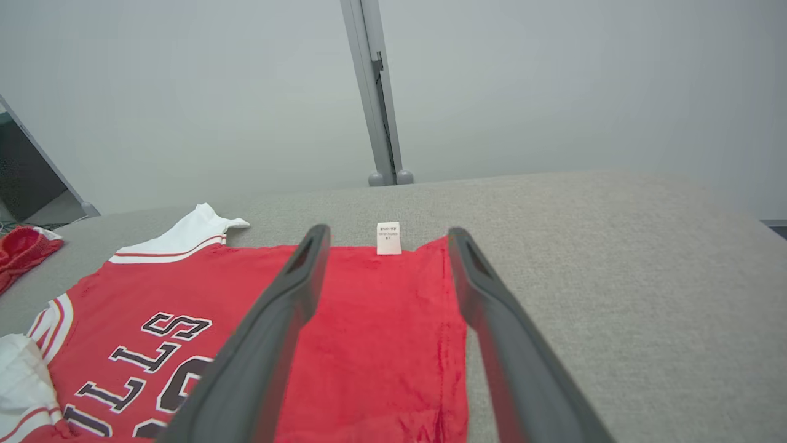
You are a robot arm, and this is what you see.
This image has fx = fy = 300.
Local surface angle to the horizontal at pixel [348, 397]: 4°
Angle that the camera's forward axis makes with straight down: 55°
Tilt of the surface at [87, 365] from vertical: 84°
